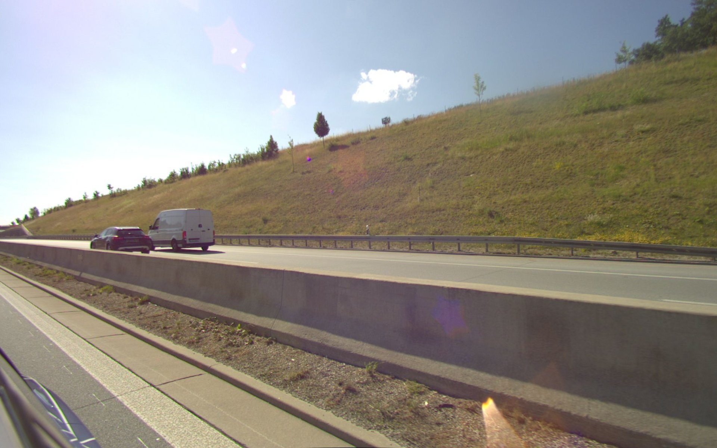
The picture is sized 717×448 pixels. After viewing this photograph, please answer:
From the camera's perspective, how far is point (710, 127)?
69.5 feet

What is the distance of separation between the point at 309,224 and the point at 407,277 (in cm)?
2089

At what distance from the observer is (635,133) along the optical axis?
24.2 meters

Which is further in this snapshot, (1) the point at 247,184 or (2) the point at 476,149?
(1) the point at 247,184

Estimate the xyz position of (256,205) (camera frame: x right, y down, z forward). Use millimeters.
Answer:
(-10946, -1889, 42270)

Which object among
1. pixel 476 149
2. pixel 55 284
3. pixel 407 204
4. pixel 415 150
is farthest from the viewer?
pixel 415 150

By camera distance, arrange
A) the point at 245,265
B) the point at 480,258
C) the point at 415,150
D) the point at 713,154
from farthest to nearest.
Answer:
1. the point at 415,150
2. the point at 713,154
3. the point at 480,258
4. the point at 245,265

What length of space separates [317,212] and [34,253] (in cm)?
1915

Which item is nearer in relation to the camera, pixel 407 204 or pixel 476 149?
pixel 407 204

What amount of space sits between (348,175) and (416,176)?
10.4 metres

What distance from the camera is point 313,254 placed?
18.4 metres

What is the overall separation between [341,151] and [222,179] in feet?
90.1

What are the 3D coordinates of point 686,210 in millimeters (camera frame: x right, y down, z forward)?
(13628, -508, 15232)

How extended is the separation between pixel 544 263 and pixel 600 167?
12.5 m

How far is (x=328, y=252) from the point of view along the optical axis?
65.5 feet

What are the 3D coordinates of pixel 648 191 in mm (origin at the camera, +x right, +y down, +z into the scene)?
(13780, -1409, 17394)

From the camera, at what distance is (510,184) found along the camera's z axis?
2346cm

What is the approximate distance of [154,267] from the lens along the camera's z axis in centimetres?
758

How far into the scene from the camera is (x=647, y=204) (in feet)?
53.9

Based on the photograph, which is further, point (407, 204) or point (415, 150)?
point (415, 150)

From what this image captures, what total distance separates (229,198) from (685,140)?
46.2 metres

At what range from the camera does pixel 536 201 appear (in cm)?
2015

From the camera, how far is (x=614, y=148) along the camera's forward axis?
23.3 meters
